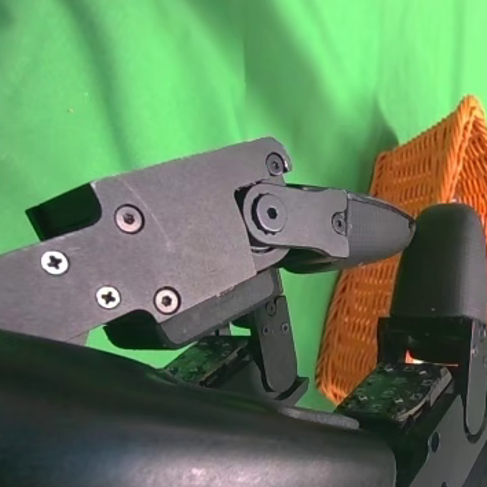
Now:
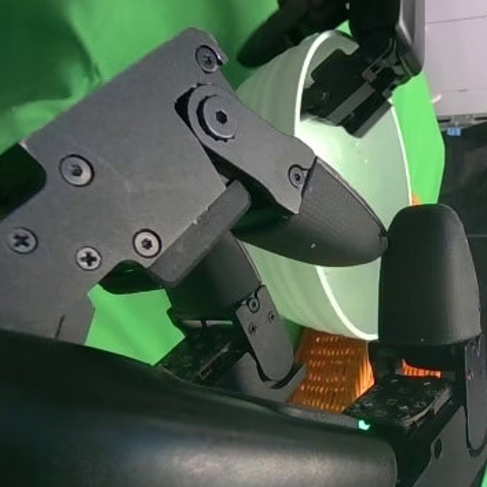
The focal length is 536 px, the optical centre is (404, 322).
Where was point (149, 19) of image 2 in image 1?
out of view
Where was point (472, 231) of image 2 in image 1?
out of view
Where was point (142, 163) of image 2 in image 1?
moved
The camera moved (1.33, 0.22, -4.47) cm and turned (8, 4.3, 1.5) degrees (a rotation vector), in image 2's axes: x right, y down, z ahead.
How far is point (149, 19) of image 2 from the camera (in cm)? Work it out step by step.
In image 1: out of view, so can't triangulate
Depth by eye ≈ 29.1 cm
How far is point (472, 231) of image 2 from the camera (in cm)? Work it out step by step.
In image 1: out of view, so can't triangulate
Depth by eye ≈ 113.2 cm
